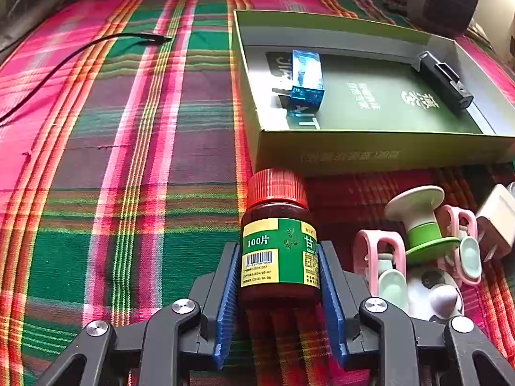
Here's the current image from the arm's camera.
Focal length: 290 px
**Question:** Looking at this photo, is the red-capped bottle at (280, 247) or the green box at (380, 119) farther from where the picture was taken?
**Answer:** the green box

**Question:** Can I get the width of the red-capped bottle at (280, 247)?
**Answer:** 1.1 in

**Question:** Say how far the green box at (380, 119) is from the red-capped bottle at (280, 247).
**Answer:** 5.5 in

